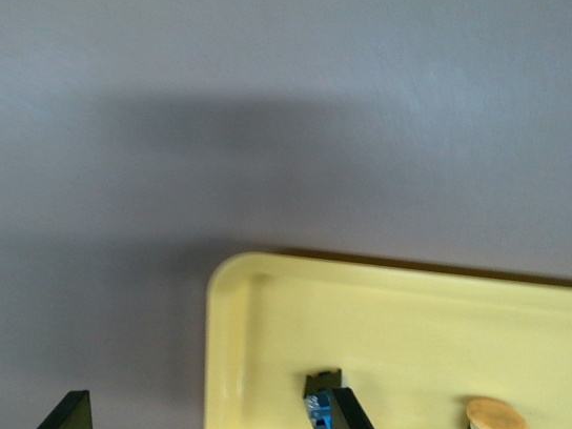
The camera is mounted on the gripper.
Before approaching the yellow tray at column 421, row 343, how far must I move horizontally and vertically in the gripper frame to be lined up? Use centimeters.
Right by 14.7 cm, down by 2.6 cm
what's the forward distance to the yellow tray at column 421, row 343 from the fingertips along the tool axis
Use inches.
5.1 in
